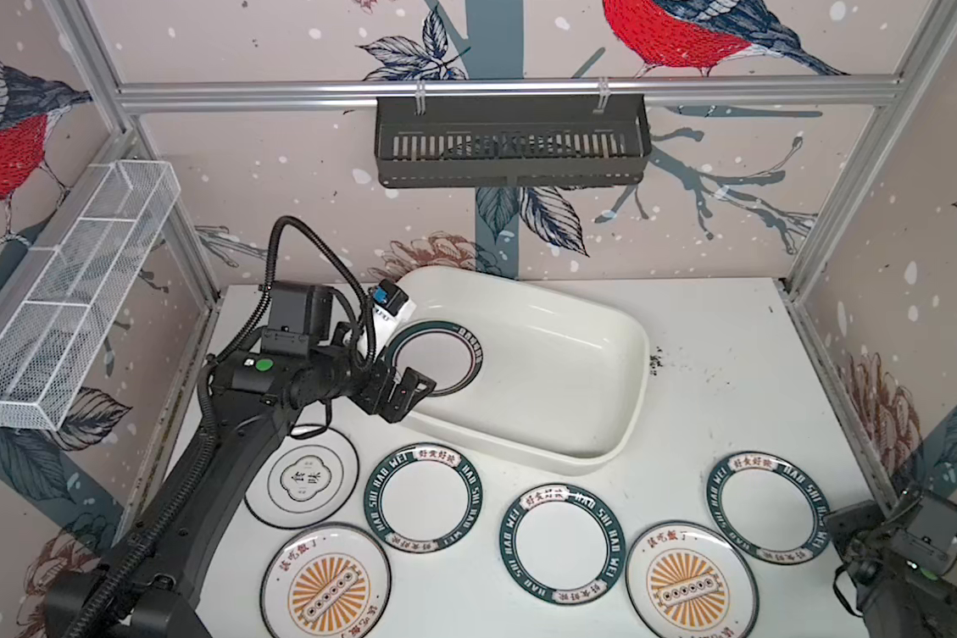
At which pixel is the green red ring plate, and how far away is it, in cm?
(467, 336), 113.0 cm
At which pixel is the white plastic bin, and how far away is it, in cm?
(564, 386), 106.6 cm
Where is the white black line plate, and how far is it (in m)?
(304, 481), 0.964 m
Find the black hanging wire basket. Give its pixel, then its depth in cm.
(420, 136), 96.2 cm
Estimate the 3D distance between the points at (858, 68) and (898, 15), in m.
0.078
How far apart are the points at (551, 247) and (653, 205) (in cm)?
20.5
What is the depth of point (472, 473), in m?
0.961
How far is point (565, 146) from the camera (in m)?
1.077
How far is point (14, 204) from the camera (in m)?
0.779
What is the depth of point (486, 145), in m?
1.075
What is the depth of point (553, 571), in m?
0.871
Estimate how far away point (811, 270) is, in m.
1.214
